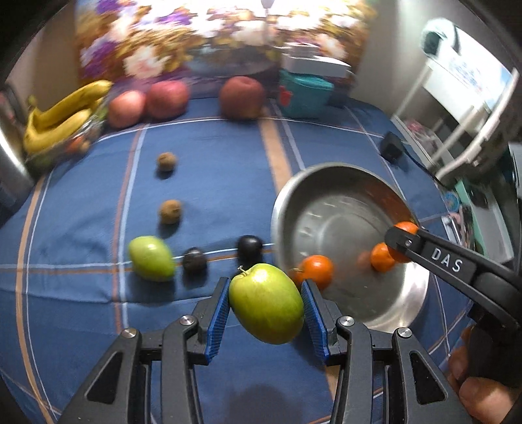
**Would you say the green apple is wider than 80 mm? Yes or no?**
no

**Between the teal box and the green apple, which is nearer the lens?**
the green apple

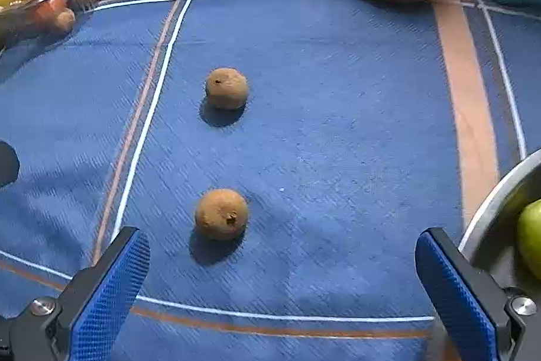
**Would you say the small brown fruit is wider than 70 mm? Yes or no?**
no

